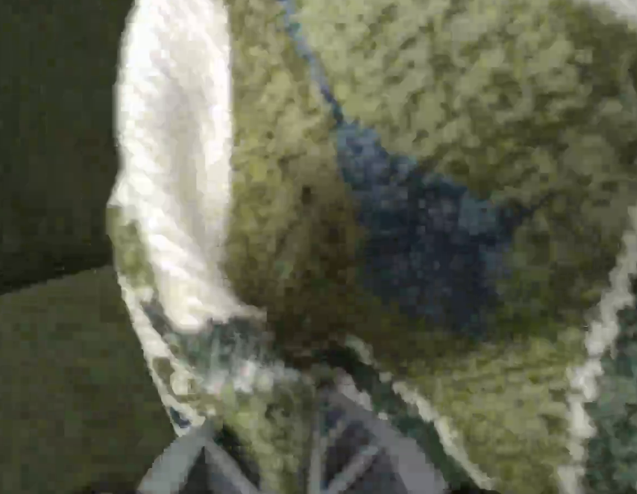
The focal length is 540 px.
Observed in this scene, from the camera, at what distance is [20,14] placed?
0.519m

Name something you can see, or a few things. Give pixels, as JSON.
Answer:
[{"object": "cushion", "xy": [542, 162]}]

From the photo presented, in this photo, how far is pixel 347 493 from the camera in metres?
0.088

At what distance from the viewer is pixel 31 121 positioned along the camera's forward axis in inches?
20.44

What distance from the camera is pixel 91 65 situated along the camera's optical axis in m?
0.530

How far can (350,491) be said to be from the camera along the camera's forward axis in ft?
0.291

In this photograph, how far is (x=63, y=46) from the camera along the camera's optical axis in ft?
1.724

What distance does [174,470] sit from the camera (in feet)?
0.292

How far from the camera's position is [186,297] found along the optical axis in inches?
4.09

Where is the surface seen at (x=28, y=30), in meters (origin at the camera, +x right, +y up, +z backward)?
(-0.301, 0.227, -0.519)
